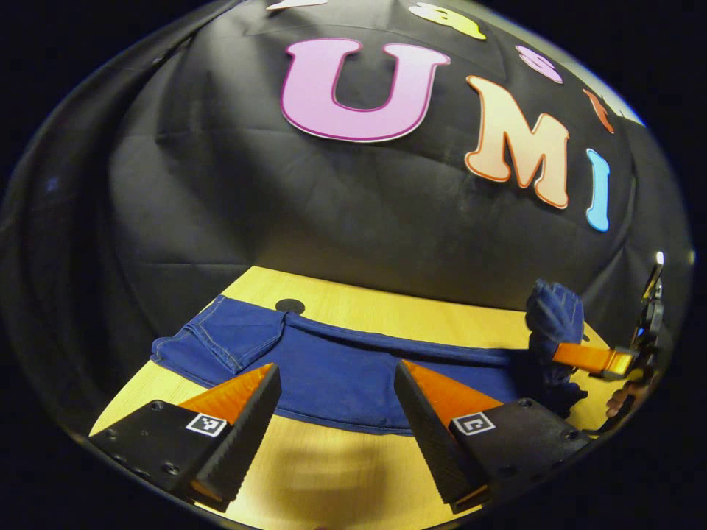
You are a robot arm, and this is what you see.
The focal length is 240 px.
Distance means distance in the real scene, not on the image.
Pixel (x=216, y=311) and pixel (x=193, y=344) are 0.091 m apart.
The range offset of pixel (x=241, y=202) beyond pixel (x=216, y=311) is 0.094 m.
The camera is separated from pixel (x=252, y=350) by 0.274 m.
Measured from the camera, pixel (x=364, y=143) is 0.372 m away.
